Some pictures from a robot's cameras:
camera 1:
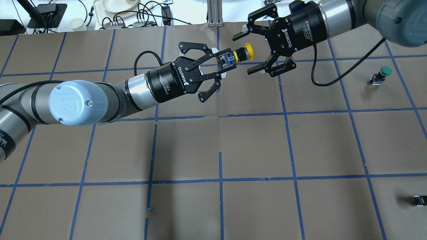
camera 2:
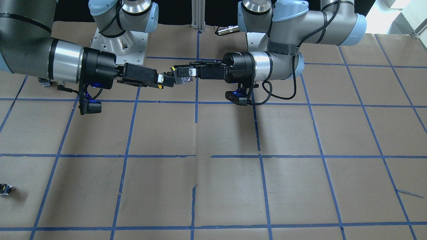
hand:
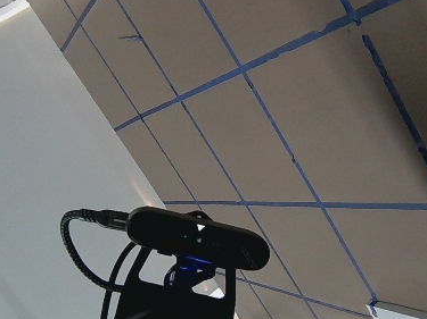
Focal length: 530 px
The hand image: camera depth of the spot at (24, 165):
188.8 cm.
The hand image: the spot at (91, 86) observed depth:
132.5 cm.
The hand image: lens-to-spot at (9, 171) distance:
186.8 cm.
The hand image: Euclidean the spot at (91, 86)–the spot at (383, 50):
91.6 cm.
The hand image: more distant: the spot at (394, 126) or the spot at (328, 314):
The spot at (328, 314).
